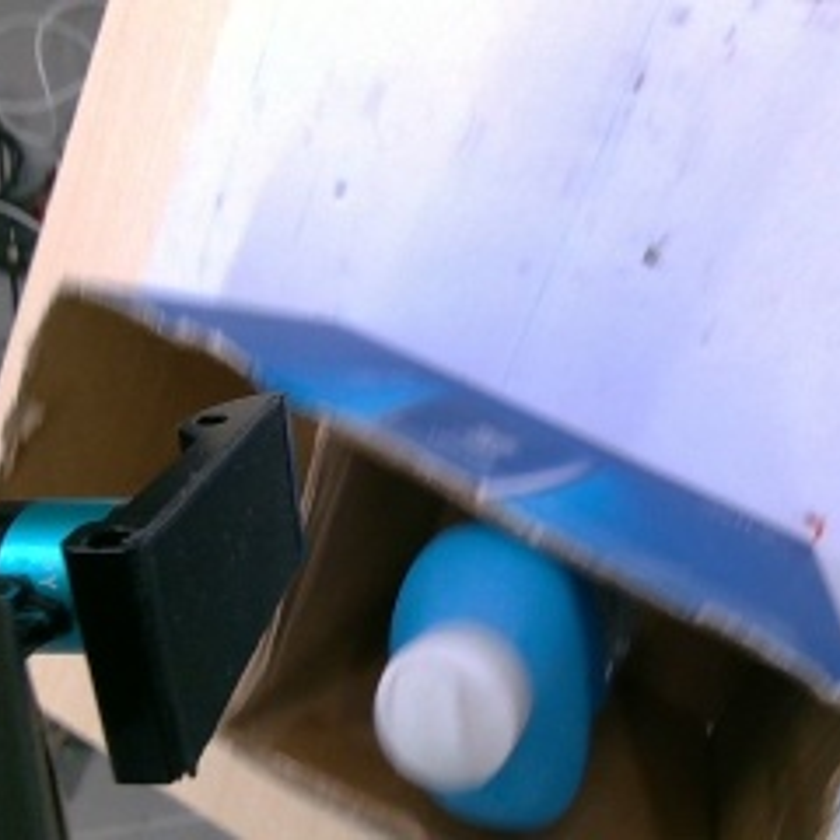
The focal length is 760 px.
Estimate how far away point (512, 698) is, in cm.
16.3
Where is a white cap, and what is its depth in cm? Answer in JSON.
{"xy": [453, 701], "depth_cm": 15.9}
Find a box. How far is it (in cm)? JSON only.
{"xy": [705, 782], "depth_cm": 29.2}
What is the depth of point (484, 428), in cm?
26.5
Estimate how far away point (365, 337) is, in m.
0.362
